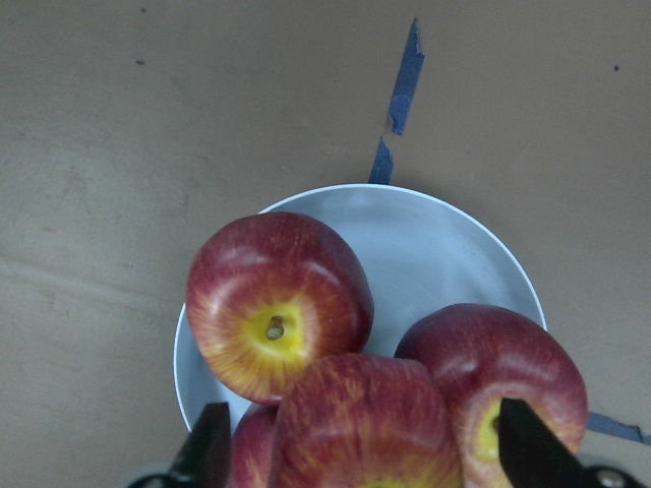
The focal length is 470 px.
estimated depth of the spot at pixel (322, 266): 176 mm
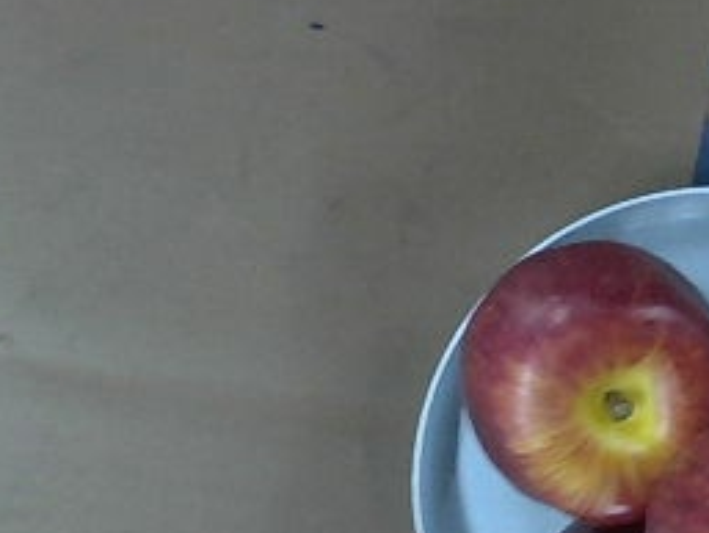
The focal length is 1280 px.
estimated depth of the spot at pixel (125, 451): 414 mm
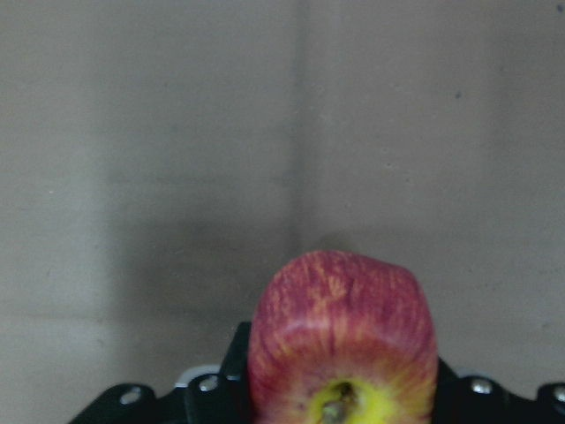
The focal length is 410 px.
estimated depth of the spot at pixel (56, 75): 166 mm
